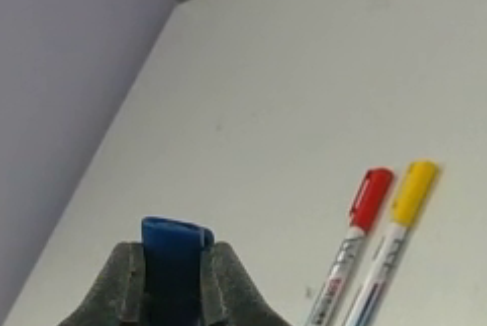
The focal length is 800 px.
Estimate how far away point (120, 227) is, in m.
0.72
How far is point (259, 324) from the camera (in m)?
0.10
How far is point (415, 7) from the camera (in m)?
0.56
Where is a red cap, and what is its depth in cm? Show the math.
Pixel: (376, 185)
Edges: (357, 228), (383, 168)
Size in pixels = √((383 - 357)² + (228 - 168)²) = 65 px
Real size ≈ 3.9 cm
Depth = focal length × real size / size in pixels = 800 × 3.9 / 65 = 48.0 cm
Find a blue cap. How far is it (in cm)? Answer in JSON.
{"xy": [174, 246], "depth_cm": 14.2}
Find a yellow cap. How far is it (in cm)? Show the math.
Pixel: (421, 175)
Edges: (399, 221), (427, 160)
Size in pixels = √((427 - 399)² + (221 - 160)²) = 67 px
Real size ≈ 3.8 cm
Depth = focal length × real size / size in pixels = 800 × 3.8 / 67 = 45.4 cm
